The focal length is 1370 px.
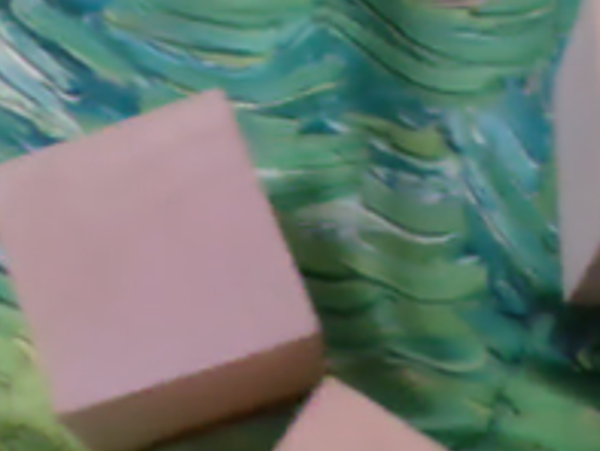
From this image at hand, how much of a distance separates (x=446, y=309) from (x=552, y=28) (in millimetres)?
80

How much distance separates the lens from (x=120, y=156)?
0.295 metres

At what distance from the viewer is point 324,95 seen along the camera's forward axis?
0.359 metres

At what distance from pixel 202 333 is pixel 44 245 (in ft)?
0.129

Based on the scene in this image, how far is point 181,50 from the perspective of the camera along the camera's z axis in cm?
36.7

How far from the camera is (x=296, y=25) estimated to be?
366 mm

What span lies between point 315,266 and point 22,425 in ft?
0.272

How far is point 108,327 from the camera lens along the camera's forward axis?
283mm

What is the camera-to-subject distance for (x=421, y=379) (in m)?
0.338

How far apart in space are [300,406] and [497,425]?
0.047m

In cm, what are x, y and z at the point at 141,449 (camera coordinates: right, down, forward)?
(-3.8, 5.4, 33.0)

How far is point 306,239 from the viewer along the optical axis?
0.348 m

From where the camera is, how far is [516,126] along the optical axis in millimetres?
359

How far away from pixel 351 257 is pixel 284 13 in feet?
0.227

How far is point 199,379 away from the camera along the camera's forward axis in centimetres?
28.5

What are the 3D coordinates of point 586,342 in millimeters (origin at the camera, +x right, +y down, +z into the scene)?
(68, 28, 339)

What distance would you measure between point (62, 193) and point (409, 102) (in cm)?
10.7

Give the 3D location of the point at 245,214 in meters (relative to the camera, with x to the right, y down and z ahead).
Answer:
(-0.012, -0.002, 0.290)
